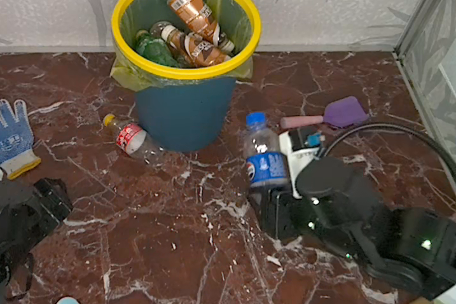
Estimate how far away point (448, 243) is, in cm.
47.8
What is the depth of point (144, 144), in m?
1.04
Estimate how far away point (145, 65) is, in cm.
80.3
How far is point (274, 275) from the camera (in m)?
0.87
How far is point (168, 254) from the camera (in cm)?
89.5
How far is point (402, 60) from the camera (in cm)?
128.7
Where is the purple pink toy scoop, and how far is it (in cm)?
(344, 112), 110.6 cm
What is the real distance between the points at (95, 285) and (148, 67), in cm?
41.3
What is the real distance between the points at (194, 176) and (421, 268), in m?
0.57
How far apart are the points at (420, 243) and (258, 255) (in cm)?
44.9
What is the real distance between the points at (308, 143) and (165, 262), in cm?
41.2
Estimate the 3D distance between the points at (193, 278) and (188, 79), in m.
0.37
